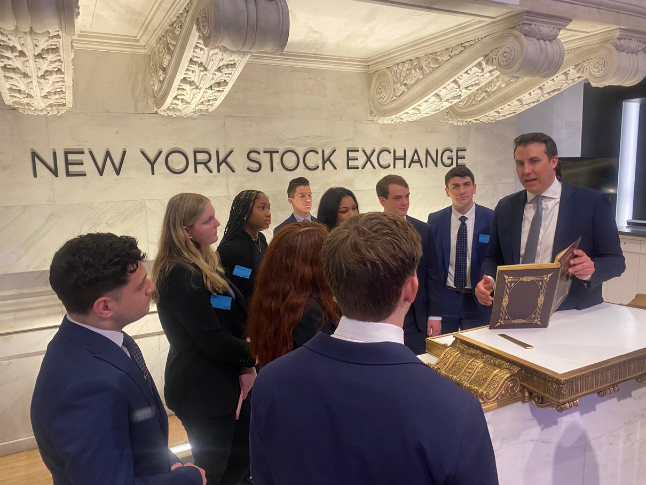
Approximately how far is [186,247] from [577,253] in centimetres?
185

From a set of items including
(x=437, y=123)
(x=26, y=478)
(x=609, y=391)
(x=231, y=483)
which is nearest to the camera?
(x=609, y=391)

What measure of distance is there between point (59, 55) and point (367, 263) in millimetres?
2491

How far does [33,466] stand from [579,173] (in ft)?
21.2

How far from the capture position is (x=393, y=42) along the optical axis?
163 inches

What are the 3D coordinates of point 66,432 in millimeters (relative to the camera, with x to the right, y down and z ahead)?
(-646, 478, 1202)

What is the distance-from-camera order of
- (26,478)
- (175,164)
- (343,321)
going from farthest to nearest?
(175,164) → (26,478) → (343,321)

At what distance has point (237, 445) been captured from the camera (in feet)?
8.38

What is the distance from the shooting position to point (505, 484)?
1810 millimetres

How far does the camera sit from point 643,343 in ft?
6.17

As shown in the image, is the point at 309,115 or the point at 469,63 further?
the point at 309,115

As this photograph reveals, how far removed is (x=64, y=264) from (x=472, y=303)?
3.06 m

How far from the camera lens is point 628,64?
12.5 ft

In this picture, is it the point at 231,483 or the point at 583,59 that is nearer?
the point at 231,483

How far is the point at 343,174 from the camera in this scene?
4922mm

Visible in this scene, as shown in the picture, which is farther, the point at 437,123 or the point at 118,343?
the point at 437,123

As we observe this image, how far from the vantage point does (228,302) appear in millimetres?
2432

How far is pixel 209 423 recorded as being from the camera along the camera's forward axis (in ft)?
7.96

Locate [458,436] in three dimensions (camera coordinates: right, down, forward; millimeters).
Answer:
(258, 368, 909)

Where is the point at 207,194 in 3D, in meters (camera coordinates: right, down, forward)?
(-1.03, -0.43, 4.27)

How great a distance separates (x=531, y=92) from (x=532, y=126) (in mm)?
1846

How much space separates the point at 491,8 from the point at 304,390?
302 cm

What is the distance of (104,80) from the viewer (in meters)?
3.83
